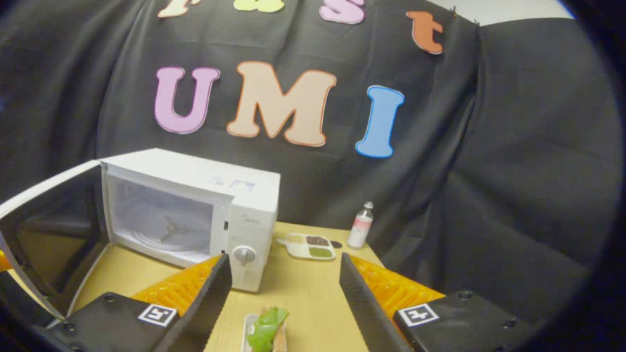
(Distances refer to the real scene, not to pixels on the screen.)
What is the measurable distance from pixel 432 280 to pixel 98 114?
6.510 ft

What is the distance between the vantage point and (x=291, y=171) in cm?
91.8

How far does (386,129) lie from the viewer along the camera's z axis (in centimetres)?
92.2

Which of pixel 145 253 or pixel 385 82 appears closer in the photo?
pixel 145 253

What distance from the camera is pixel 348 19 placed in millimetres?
789

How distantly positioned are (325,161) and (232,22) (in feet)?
2.746

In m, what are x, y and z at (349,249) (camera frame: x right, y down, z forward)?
(0.147, 0.321, 0.827)

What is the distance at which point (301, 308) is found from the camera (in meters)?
0.468

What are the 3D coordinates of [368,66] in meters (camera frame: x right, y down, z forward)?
(0.253, -0.530, 0.860)

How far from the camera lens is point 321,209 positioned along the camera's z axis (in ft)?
3.203

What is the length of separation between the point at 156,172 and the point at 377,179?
2.729 feet

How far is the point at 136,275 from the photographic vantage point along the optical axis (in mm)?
365

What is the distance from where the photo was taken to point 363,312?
98mm

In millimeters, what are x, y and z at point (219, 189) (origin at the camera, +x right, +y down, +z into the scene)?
(-196, 35, 447)

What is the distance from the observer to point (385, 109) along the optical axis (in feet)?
2.965

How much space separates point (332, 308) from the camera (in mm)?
489

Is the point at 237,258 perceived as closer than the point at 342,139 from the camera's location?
Yes

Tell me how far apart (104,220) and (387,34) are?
132.8 centimetres

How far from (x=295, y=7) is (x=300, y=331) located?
4.268 ft

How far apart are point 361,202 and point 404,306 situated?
902 mm

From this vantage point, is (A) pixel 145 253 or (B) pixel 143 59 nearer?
(A) pixel 145 253
